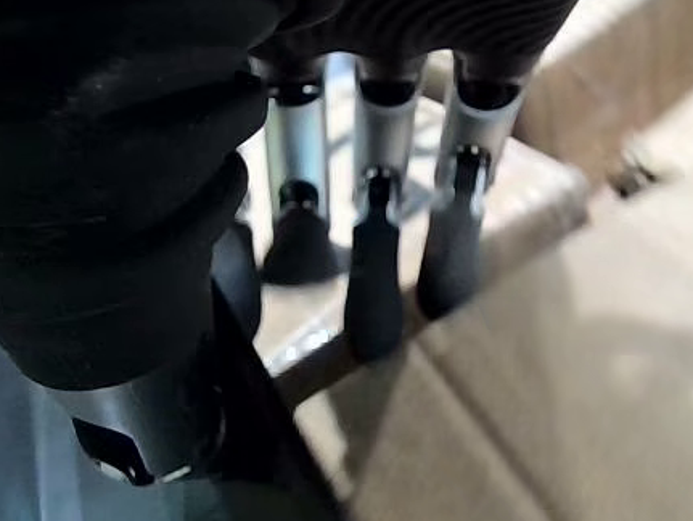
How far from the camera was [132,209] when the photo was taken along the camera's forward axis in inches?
2.21

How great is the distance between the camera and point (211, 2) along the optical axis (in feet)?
0.159

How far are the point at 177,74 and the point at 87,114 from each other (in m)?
0.011

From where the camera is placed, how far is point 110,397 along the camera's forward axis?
0.068 metres

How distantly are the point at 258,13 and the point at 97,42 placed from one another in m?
0.020

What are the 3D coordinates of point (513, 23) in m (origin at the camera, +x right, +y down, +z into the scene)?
(0.030, -0.043, 0.089)

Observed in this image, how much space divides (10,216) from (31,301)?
0.011 metres

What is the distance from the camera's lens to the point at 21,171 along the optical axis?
0.048m

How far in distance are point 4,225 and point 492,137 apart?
11.1 cm

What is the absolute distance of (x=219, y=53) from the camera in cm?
5.5

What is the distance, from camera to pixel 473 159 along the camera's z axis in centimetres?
13.1

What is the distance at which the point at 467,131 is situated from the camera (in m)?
0.129

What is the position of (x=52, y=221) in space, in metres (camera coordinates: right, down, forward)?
(-0.034, -0.004, 0.053)

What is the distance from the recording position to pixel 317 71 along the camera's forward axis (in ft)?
0.399

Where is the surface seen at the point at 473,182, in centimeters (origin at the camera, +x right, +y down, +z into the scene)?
(3.4, -2.1, 13.1)

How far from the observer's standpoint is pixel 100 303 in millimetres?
59
